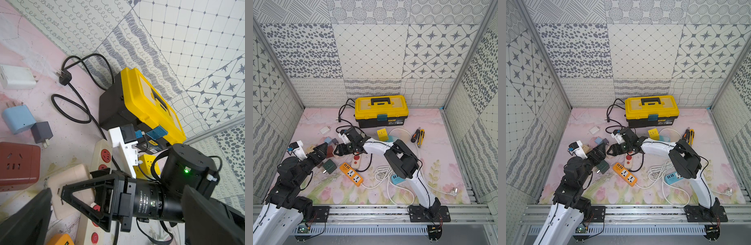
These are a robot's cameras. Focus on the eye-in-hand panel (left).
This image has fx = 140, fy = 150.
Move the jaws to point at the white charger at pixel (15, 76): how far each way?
left by 0.218 m, up by 0.032 m
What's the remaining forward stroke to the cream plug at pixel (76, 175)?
approximately 0.095 m
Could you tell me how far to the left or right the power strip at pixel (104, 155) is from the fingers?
left by 0.036 m
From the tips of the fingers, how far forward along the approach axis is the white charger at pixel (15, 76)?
approximately 0.239 m
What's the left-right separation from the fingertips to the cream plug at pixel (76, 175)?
left by 0.065 m
